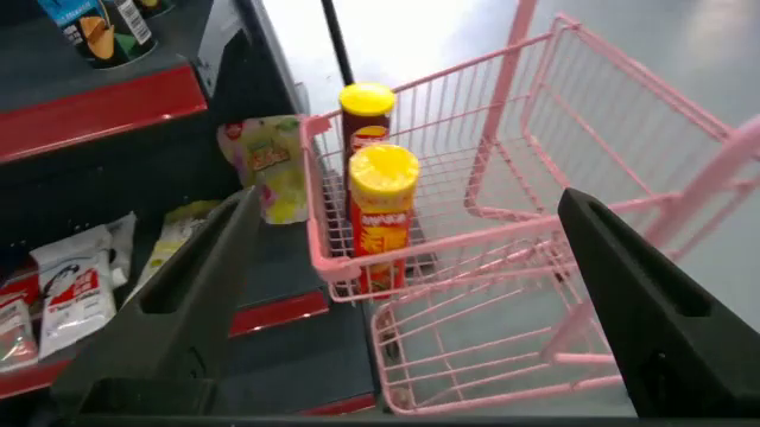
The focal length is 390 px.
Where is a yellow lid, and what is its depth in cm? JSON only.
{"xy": [368, 99], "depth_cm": 47.2}
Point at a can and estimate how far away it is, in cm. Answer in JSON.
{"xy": [101, 24], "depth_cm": 33.9}
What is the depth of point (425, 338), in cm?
109.2
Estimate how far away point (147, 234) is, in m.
0.82
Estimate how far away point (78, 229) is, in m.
0.83
